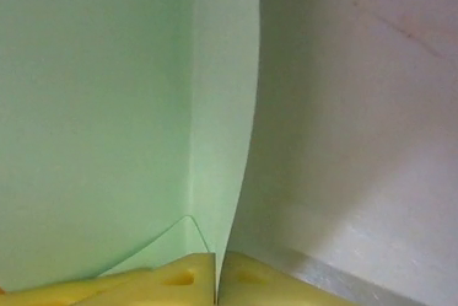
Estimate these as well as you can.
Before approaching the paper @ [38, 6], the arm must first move 3 centimetres to the left and 5 centimetres up.
